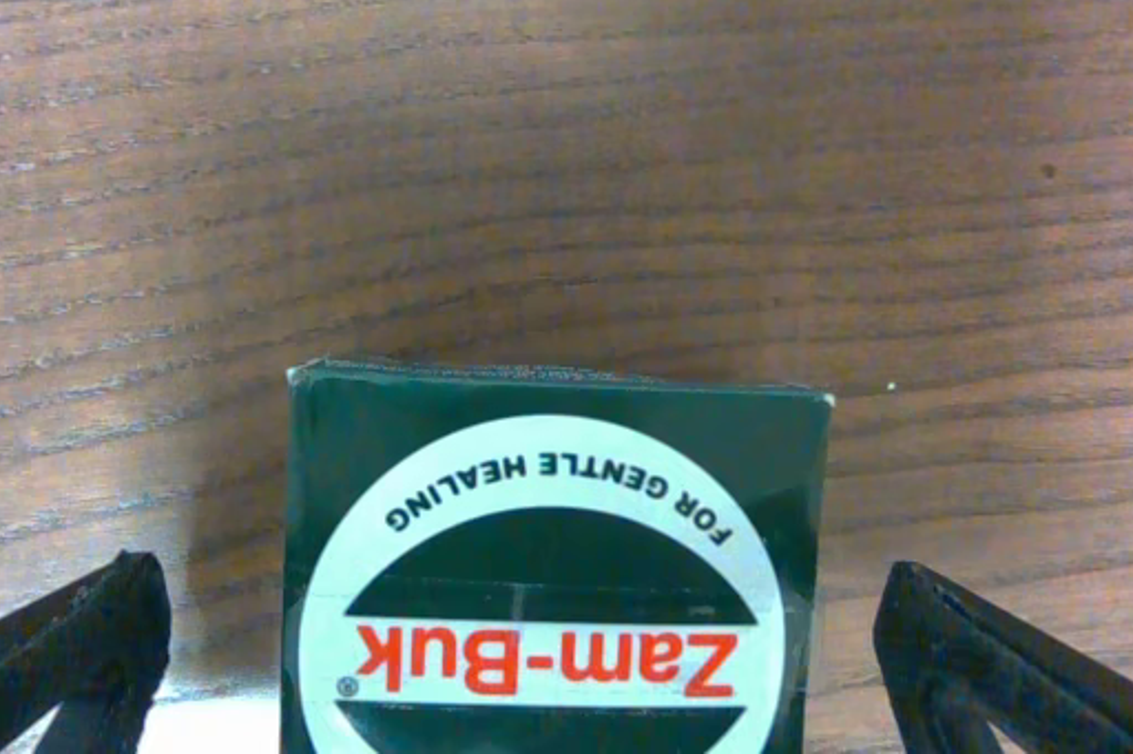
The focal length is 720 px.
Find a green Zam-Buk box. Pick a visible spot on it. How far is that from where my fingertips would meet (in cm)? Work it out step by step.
Where the fingertips would meet: at (518, 616), depth: about 9.5 cm
Green Zam-Buk box: at (554, 531), depth: about 8.0 cm
Forward = object depth - fingertip depth = 8.0 - 9.5 = -1.5 cm
Right of the fingertips: about 0.4 cm
Down from the fingertips: about -1.5 cm
Distance = sqrt(forward^2 + right^2 + down^2) = sqrt((-1.5)^2 + 0.4^2 + (-1.5)^2) = 2.2 cm
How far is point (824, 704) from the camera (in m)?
0.110
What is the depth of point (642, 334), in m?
0.107
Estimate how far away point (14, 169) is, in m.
0.102
